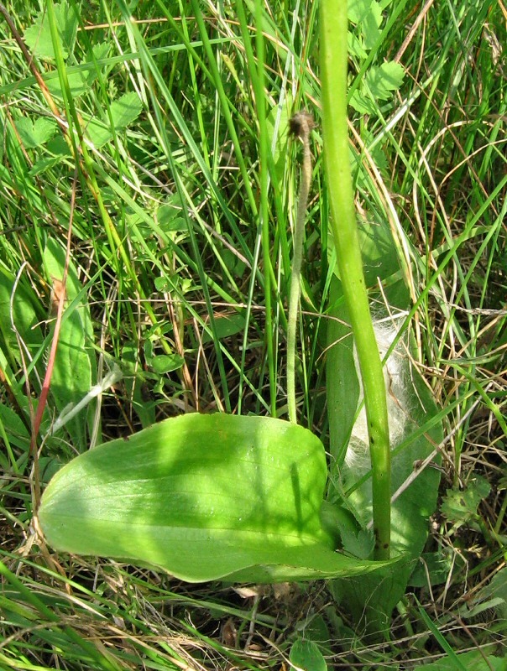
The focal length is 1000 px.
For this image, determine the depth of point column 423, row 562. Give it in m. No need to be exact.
Seen from the camera, point column 423, row 562 lies at a depth of 0.36 m.
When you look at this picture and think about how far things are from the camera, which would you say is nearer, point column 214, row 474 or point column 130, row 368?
In the comparison between point column 214, row 474 and point column 130, row 368, the closer to the camera is point column 214, row 474.
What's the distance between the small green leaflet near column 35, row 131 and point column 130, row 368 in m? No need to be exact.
The small green leaflet near column 35, row 131 and point column 130, row 368 sit about 0.10 m from each other.
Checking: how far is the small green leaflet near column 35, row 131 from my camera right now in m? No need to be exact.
The distance between the lens and the small green leaflet near column 35, row 131 is 0.38 m.
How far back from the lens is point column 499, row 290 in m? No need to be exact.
Point column 499, row 290 lies at roughly 0.42 m from the camera.
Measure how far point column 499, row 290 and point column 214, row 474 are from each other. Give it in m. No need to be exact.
Taking depth into account, point column 499, row 290 and point column 214, row 474 are 0.17 m apart.
